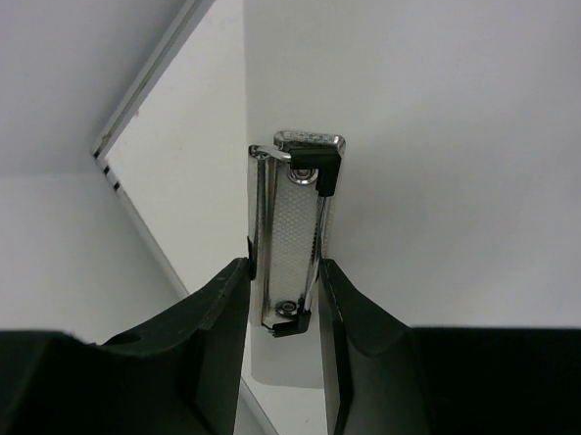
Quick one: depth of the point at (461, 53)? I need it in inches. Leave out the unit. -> 11.9
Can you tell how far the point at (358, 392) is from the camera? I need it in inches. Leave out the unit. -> 2.0
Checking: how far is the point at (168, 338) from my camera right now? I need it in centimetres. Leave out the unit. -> 7.4
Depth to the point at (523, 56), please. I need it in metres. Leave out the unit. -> 0.281
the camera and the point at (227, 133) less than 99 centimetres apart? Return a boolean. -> True
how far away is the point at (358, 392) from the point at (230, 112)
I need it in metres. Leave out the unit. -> 0.398
